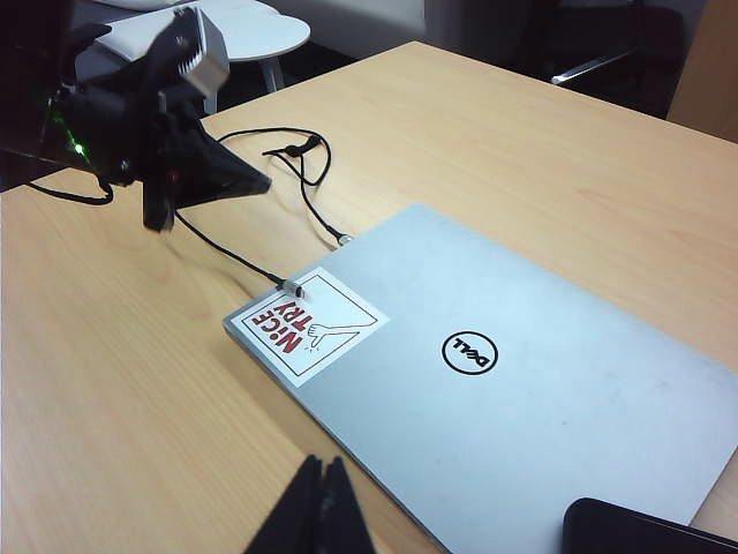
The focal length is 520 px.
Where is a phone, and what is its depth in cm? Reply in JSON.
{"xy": [597, 528], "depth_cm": 27.4}
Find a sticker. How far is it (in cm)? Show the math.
Location: (301, 334)
Opposite edges: (262, 355), (351, 290)
Apparent size = sqrt((351 - 262)**2 + (355 - 290)**2) = 110 px
Physical size ~ 9.0 cm
Distance = focal length * physical size / apparent size = 520 * 9.0 / 110 = 42.5 cm
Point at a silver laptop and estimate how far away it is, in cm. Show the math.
Location: (498, 397)
Opposite edges: (278, 292), (692, 515)
Apparent size = sqrt((692 - 278)**2 + (515 - 292)**2) = 470 px
Physical size ~ 31.7 cm
Distance = focal length * physical size / apparent size = 520 * 31.7 / 470 = 35.1 cm
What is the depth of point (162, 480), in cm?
33.9
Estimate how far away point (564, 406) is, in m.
0.35
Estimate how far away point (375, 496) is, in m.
0.33
